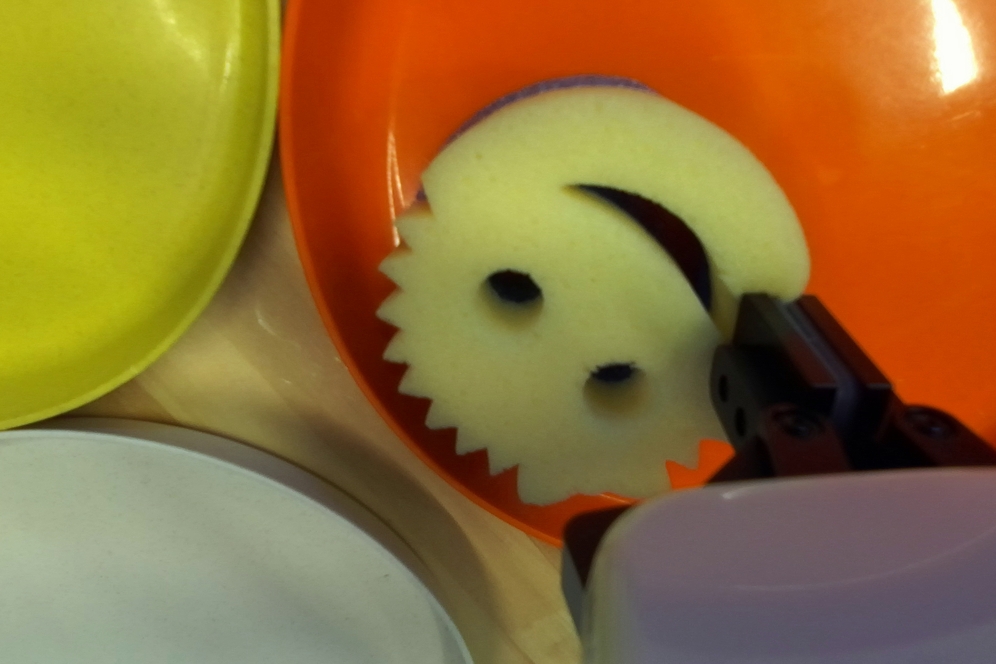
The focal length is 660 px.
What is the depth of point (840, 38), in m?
0.164
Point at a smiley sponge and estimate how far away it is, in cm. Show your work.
Pixel: (557, 337)
Endpoints: (486, 449), (689, 111)
Span in the image = sqrt((689 - 486)**2 + (449 - 111)**2) = 394 px
Real span ~ 9.9 cm
Depth = focal length * real span / span in the image = 660 * 9.9 / 394 = 16.6 cm
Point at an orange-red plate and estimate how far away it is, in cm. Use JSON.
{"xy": [914, 107], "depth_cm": 17.1}
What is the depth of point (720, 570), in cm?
6.9
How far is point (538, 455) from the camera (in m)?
0.180
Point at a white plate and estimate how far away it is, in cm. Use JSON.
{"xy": [135, 543], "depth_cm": 23.9}
